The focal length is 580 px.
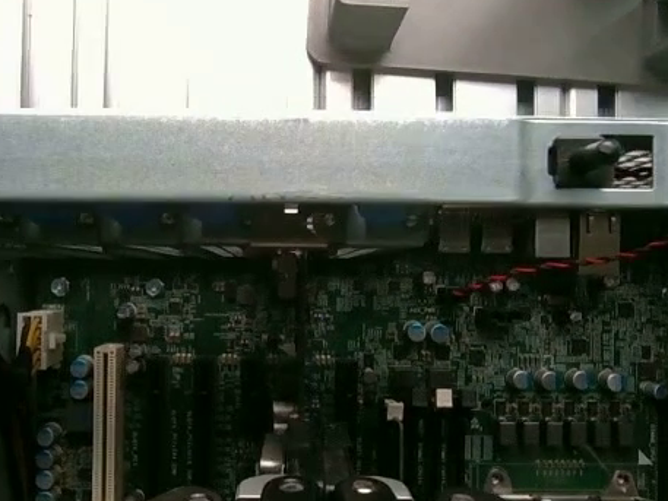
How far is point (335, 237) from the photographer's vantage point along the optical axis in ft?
0.487

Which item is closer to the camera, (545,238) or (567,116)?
(545,238)

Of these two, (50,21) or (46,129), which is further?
(50,21)

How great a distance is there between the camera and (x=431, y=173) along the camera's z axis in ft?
0.354

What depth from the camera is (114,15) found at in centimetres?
26.7

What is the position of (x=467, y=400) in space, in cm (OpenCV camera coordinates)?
(5.5, 6.3, 24.4)

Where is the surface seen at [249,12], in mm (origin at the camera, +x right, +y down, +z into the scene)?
(-41, -114, 274)

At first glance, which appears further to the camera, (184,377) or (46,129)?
(184,377)

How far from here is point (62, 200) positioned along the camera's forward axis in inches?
4.03

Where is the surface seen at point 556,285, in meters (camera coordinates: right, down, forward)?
(0.098, 0.016, 0.265)

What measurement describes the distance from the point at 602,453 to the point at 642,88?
173 mm

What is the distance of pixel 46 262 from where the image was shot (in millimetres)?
244

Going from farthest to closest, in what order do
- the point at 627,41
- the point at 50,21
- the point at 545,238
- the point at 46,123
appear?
the point at 627,41 → the point at 50,21 → the point at 545,238 → the point at 46,123

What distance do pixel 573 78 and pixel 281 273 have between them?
17.0 cm

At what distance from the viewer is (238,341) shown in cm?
25.1

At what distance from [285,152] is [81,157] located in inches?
1.46

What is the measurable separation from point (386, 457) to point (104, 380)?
0.124 m

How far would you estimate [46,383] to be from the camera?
24.2cm

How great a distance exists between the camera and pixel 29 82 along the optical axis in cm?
26.0

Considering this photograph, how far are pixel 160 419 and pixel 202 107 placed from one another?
0.144 meters

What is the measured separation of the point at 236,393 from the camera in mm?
249

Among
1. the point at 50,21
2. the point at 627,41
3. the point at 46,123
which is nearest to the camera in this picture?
the point at 46,123

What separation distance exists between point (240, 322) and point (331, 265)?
0.155 ft
